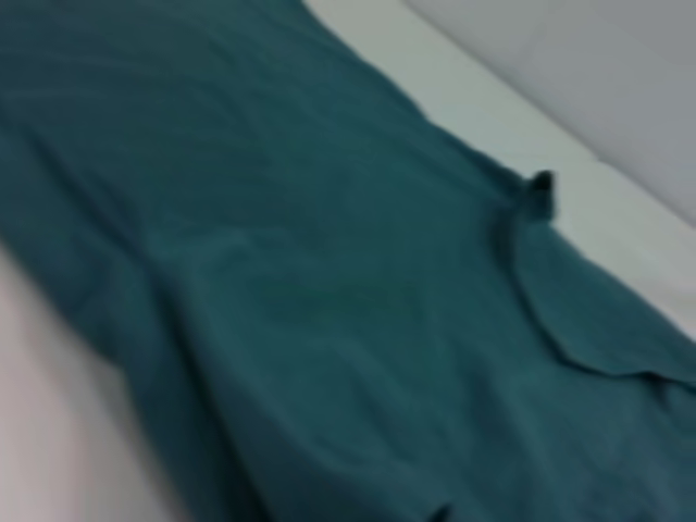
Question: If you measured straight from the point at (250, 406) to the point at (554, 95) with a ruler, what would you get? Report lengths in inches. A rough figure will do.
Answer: approximately 32 inches

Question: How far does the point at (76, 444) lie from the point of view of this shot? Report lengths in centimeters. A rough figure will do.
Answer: approximately 22 centimeters

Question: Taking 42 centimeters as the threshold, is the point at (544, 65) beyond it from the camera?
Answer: yes

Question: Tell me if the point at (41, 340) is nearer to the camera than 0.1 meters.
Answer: no

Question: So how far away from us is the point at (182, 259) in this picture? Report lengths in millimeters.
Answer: approximately 311 millimeters

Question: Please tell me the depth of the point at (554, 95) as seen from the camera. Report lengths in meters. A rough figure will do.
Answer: approximately 0.93 meters

